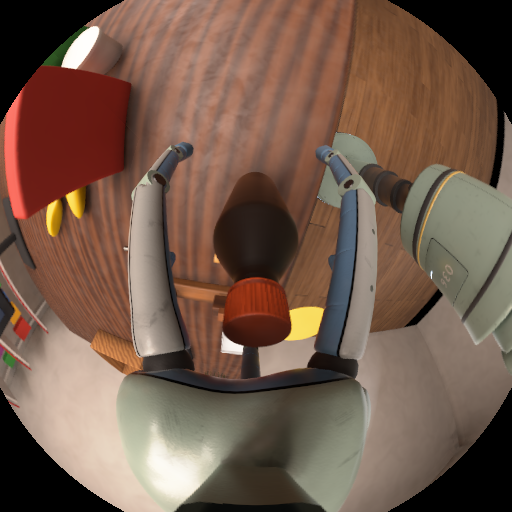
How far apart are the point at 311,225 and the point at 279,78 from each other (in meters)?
1.138

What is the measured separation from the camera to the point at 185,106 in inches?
7.33

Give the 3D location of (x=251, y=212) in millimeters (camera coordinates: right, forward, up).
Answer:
(-3, 112, 29)

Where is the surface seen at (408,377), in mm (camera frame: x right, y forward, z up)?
(2529, 1546, -2015)

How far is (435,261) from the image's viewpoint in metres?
0.219

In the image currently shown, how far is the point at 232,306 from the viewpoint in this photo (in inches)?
2.86

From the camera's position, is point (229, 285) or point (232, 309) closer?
point (232, 309)

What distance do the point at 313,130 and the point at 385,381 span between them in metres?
3.069

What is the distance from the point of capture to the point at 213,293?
0.383m

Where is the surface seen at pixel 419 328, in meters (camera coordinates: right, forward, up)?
(3.710, 2.427, -1.645)

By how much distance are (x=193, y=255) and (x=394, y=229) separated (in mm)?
1683

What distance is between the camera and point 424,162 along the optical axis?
0.832 m

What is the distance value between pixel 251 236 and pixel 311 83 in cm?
28.1

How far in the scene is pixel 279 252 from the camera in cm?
10.5

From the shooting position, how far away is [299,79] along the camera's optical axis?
162mm

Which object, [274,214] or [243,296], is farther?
[274,214]

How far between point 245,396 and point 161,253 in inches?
1.76

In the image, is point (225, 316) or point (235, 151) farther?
point (235, 151)

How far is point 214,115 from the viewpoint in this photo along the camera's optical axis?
0.659ft

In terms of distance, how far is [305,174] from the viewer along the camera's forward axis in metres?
0.259

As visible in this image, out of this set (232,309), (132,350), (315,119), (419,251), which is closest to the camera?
(232,309)

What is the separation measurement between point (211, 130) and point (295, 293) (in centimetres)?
161.4

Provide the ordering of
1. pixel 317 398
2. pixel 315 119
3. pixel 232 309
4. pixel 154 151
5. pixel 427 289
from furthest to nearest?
pixel 427 289
pixel 154 151
pixel 315 119
pixel 232 309
pixel 317 398
